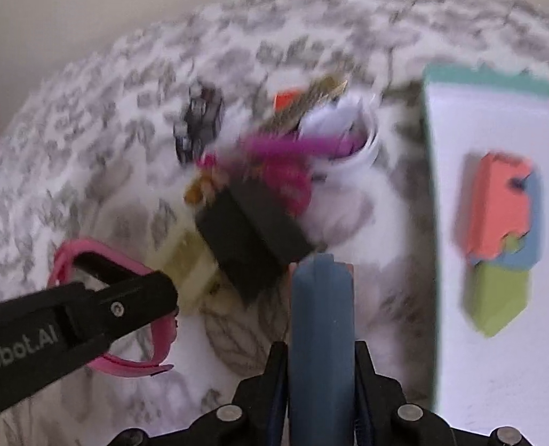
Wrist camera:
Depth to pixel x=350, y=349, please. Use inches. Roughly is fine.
About 3 in
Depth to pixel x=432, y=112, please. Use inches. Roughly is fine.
About 8 in
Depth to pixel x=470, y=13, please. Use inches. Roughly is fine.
About 10 in
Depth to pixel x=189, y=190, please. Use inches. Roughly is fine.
About 8 in
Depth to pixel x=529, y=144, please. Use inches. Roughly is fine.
About 7 in
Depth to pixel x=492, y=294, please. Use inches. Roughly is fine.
About 5 in
